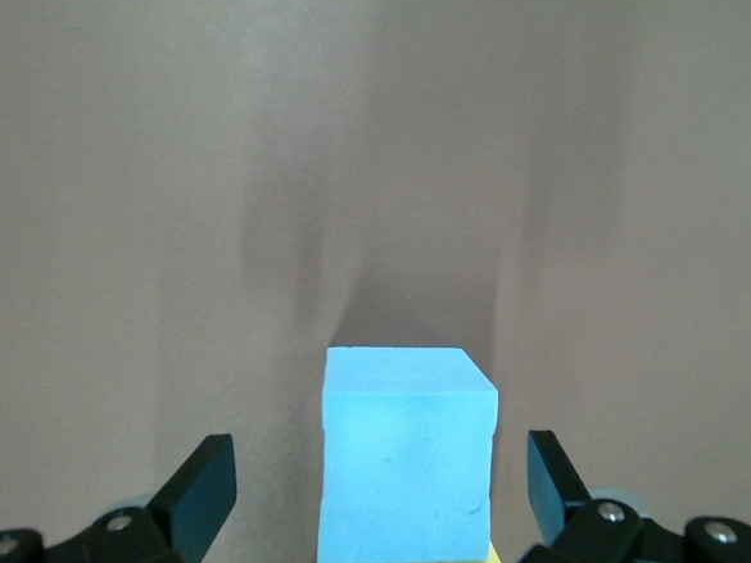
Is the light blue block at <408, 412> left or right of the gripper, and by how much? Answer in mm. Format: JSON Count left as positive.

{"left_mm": -9}

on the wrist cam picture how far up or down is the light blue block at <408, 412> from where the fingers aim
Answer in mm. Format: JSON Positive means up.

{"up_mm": 11}

